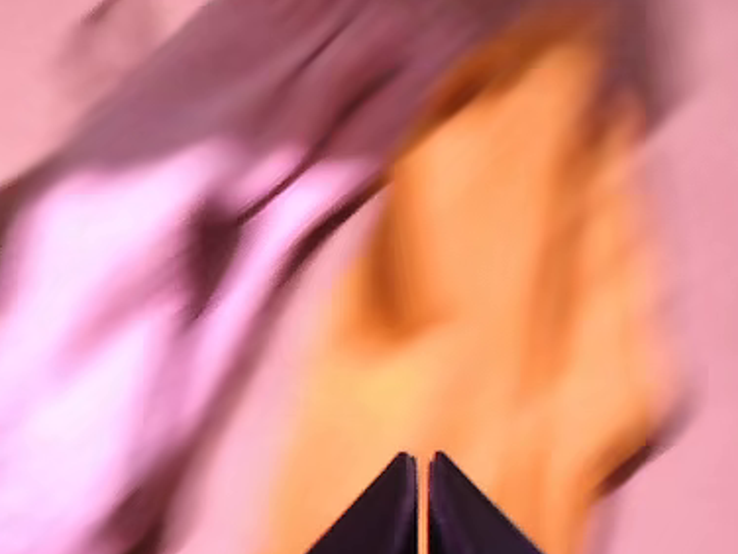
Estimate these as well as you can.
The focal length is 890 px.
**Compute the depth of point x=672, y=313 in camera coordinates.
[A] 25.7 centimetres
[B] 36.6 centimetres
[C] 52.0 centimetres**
A

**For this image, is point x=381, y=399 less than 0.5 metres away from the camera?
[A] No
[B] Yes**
B

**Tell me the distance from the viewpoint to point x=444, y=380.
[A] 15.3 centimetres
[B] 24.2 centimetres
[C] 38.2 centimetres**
B

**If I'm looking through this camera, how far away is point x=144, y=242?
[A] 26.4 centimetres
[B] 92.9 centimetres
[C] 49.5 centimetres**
A

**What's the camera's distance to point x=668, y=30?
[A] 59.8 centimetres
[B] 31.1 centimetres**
B

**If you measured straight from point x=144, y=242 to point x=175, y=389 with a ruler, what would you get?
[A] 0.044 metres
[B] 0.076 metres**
A

